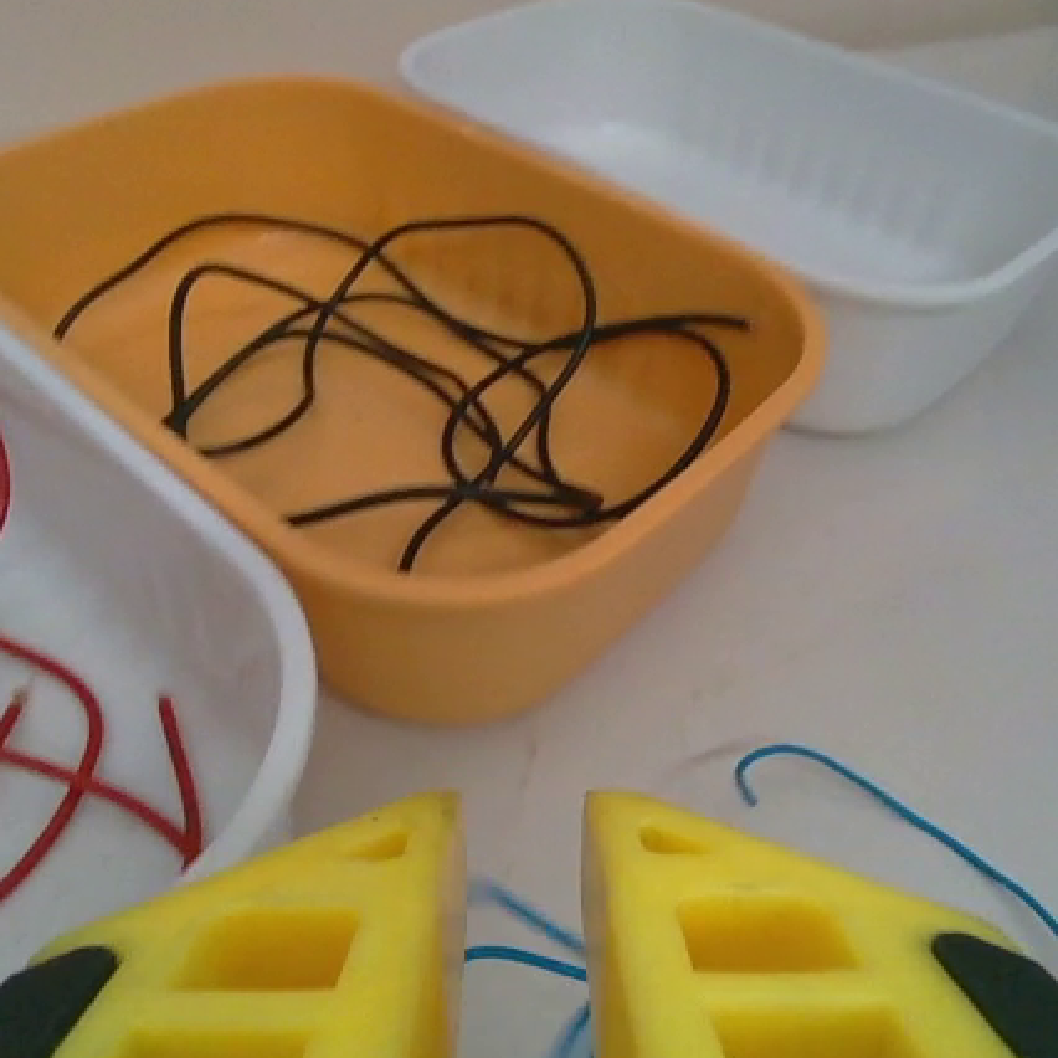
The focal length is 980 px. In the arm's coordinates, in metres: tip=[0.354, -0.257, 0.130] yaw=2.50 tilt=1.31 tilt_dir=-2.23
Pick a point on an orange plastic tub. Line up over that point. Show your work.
Orange plastic tub: at (465, 639)
Spot straight below the gripper: below the picture
Gap right in the picture ≈ -0.007 m
Gap up in the picture ≈ 0.077 m
Picture right, in the arm's axes = (cos(yaw), sin(yaw)) = (cos(2.50), sin(2.50)) = (-0.801, 0.598)
Picture up, in the arm's axes = (-sin(yaw), cos(yaw)) = (-0.598, -0.801)
Move = gap right · picture right + gap up · picture up = -0.007 · (-0.801, 0.598) + 0.077 · (-0.598, -0.801) = (-0.040, -0.066) m
Goal = tip + move = (0.354, -0.257) + (-0.040, -0.066) = (0.314, -0.323) m
Distance to move = √((-0.040)² + (-0.066)²) = 0.077 m
Already lined up (within 0.02 m)? 0.077 ≥ 0.02, so no
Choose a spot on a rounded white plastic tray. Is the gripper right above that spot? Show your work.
Rounded white plastic tray: at (922, 204)
Spot straight below the gripper: below the picture
Gap right in the picture ≈ 0.169 m
Gap up in the picture ≈ 0.321 m
Picture right, in the arm's axes = (cos(yaw), sin(yaw)) = (cos(2.50), sin(2.50)) = (-0.801, 0.598)
Picture up, in the arm's axes = (-sin(yaw), cos(yaw)) = (-0.598, -0.801)
Move = gap right · picture right + gap up · picture up = 0.169 · (-0.801, 0.598) + 0.321 · (-0.598, -0.801) = (-0.327, -0.156) m
Goal = tip + move = (0.354, -0.257) + (-0.327, -0.156) = (0.027, -0.413) m
Distance to move = √((-0.327)² + (-0.156)²) = 0.362 m
Lined up (within 0.02 m)? 0.362 ≥ 0.02, so no
